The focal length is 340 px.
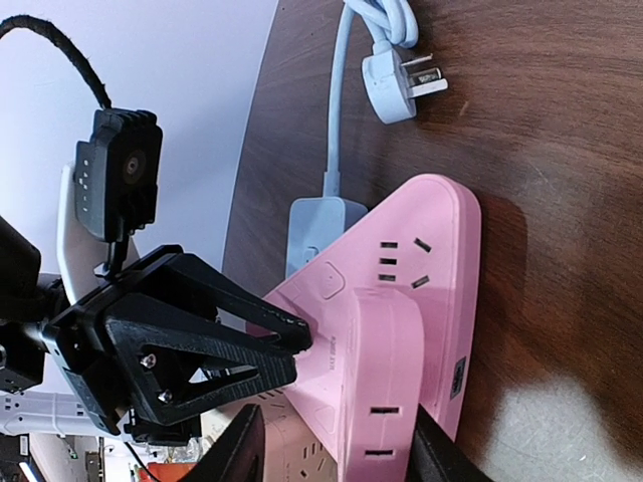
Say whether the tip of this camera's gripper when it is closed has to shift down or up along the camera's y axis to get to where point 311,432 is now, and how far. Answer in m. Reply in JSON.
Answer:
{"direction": "down", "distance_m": 0.044}

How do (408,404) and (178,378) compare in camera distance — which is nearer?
(408,404)

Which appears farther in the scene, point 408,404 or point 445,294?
point 445,294

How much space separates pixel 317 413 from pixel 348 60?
23.5 centimetres

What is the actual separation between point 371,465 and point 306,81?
30.1cm

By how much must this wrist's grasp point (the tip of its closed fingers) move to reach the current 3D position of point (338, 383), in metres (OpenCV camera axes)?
(0.003, 0.009, 0.049)

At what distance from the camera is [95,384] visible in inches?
4.58

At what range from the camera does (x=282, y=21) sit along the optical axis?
377mm

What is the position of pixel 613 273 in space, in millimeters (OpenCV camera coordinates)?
(94, 11, 84)

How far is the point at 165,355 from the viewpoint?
13.2 cm

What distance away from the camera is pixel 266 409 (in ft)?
0.50

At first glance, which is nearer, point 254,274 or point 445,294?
point 445,294

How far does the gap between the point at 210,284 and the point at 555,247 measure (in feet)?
0.48

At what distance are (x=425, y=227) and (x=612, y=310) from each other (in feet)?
0.24

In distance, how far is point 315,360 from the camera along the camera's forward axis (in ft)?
0.49

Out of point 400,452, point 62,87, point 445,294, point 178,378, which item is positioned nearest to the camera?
point 400,452

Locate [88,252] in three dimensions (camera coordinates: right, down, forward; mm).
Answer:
(-111, 6, 132)

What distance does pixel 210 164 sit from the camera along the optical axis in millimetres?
474

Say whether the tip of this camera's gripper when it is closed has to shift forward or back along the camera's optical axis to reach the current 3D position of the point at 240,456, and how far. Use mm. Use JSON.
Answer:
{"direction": "back", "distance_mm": 26}

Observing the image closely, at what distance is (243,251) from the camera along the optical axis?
422 mm

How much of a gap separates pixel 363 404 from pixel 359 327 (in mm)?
20

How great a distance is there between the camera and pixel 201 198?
1.603 feet

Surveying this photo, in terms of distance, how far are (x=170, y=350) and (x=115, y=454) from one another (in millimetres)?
4268

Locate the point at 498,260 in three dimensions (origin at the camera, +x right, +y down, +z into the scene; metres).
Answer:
(0.069, 0.009, 0.125)

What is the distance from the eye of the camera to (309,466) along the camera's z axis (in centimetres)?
15.1

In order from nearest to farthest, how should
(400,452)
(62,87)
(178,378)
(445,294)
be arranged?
(400,452) < (445,294) < (178,378) < (62,87)

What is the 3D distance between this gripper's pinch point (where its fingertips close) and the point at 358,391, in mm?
22
